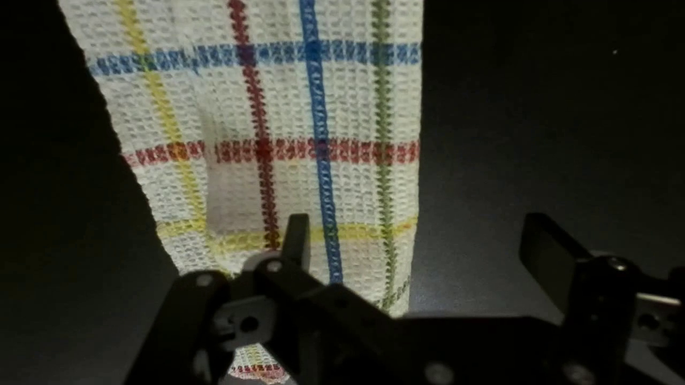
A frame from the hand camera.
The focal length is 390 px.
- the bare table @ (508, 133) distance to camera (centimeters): 19.3
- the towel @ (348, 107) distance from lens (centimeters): 17.3
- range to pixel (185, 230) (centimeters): 21.0
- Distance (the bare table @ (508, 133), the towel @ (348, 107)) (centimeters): 8.2
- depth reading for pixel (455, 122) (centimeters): 18.9
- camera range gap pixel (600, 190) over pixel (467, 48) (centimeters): 3.7
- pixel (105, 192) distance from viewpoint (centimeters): 20.3
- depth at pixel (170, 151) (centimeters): 19.0
